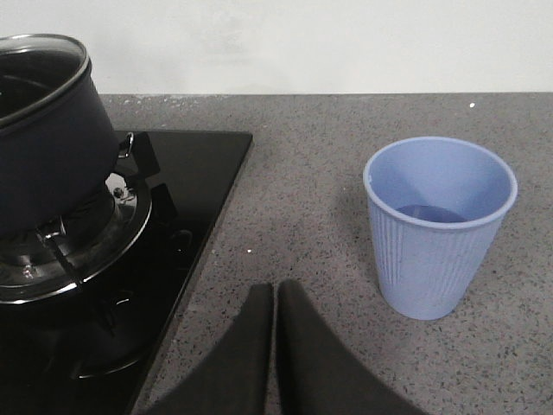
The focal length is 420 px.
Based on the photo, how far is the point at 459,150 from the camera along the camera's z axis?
0.27 m

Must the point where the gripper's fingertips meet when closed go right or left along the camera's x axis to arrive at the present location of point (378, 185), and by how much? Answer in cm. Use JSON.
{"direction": "right", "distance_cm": 6.2}

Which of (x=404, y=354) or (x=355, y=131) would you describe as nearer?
(x=404, y=354)

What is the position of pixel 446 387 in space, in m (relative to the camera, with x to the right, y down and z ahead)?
(0.101, 0.114, 0.258)

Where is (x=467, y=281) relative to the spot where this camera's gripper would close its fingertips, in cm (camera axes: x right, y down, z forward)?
(11.5, 1.9, 14.5)

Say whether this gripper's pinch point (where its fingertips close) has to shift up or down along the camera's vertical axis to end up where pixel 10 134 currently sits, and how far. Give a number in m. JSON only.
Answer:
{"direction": "up", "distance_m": 0.070}

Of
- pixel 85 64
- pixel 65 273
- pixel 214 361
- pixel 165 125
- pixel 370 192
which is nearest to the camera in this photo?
pixel 214 361

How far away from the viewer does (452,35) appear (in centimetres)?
46.5

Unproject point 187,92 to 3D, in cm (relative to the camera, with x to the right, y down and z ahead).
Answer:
(-12.5, -14.5, 57.7)

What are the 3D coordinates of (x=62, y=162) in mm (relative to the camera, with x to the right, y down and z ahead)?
(-150, -25, 295)

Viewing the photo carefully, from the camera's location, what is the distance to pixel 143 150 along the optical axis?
15.78 inches

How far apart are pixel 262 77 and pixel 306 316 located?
484 mm

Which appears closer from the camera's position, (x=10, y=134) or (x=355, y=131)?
(x=10, y=134)

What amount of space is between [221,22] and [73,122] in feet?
0.90

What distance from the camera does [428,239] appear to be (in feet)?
0.73

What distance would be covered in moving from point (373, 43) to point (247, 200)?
238 mm

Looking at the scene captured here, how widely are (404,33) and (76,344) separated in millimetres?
435

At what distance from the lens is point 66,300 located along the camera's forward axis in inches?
12.99

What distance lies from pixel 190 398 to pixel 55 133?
26.9 cm

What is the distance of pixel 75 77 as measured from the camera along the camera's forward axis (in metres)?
0.29

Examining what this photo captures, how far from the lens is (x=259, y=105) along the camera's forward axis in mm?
533

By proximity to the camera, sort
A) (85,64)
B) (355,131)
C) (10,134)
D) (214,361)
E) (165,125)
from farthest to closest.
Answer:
(165,125) > (355,131) > (85,64) > (10,134) > (214,361)

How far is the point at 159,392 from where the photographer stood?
27.4 cm

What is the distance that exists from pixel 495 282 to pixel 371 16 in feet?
1.01

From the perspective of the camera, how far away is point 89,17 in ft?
1.76

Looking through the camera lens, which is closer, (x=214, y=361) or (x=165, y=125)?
(x=214, y=361)

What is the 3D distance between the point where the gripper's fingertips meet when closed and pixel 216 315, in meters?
0.21
